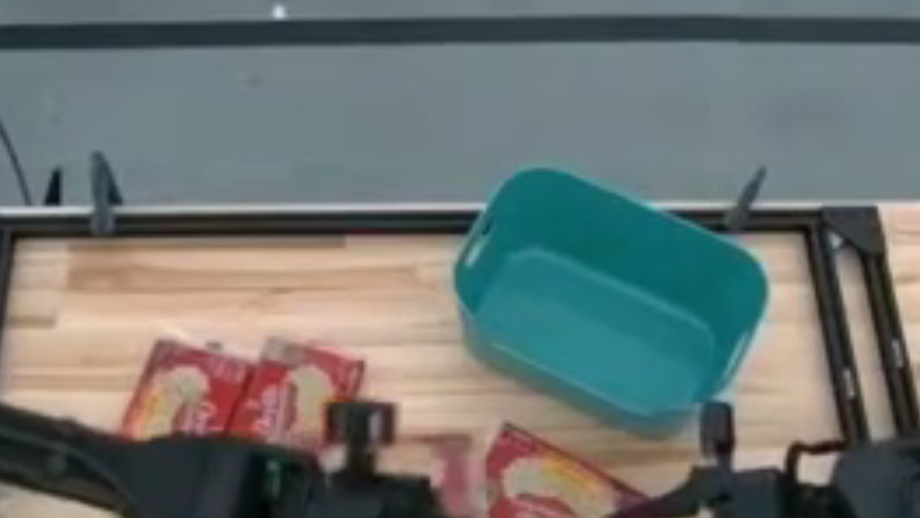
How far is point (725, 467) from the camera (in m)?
0.811
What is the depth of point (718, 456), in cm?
83.4
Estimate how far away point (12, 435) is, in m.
0.654
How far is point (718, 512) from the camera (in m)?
0.822
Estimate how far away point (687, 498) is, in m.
0.813
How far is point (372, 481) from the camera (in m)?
0.821
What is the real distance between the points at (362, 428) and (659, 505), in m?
0.227
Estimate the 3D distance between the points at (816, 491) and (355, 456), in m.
0.333
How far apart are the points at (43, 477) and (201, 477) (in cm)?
9.1
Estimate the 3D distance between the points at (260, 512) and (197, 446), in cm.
7.3
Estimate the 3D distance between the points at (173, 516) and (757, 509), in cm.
38.1
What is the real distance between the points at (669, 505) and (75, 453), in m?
0.425
